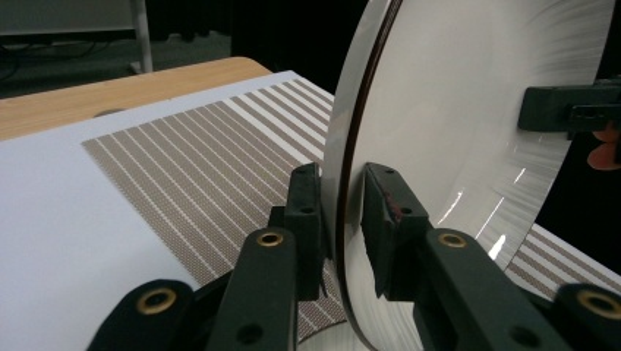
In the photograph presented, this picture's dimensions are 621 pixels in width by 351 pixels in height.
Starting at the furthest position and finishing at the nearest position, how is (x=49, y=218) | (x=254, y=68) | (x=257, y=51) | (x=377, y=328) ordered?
(x=257, y=51)
(x=254, y=68)
(x=49, y=218)
(x=377, y=328)

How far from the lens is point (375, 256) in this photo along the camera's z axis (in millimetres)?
85

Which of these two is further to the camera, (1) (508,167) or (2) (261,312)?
(1) (508,167)

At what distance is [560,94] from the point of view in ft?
0.53

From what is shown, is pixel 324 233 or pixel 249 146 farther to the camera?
pixel 249 146

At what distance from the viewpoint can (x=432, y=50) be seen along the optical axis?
0.11m

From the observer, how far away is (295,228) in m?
0.08

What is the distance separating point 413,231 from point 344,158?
24mm

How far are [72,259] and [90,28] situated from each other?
1.50 meters

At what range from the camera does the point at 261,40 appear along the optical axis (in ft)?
3.81

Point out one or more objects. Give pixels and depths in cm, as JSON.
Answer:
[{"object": "plate", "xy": [469, 110], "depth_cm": 16.3}]

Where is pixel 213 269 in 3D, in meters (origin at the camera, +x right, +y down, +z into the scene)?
(-0.069, 0.066, 0.224)

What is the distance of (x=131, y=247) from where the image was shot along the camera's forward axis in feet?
0.73

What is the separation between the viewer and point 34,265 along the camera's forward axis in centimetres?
20.0

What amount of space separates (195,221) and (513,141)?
22.7cm

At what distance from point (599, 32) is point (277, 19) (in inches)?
41.66

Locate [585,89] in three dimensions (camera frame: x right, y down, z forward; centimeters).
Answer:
(13.7, -4.3, 15.7)

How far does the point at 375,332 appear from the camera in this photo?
0.359 ft
